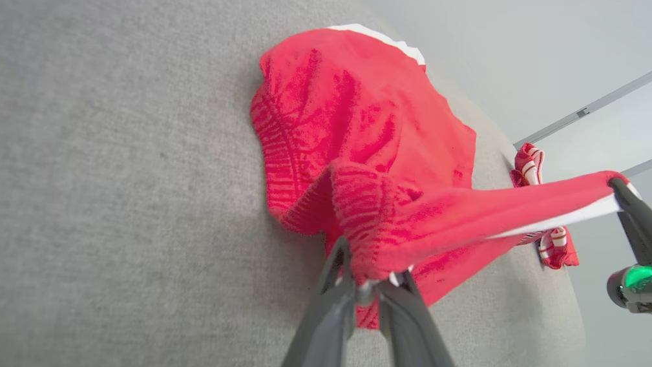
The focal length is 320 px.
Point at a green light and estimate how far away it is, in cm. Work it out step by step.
Location: (641, 272)
Endpoints: (624, 284), (651, 266)
Apparent size = sqrt((651 - 624)^2 + (284 - 266)^2) = 32 px
Actual size ≈ 2.7 cm
Depth = focal length * actual size / apparent size = 320 * 2.7 / 32 = 27.0 cm
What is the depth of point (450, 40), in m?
0.800
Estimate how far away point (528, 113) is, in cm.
108.9
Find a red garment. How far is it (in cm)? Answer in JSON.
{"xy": [368, 141], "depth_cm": 16.9}
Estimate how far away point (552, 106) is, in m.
1.074
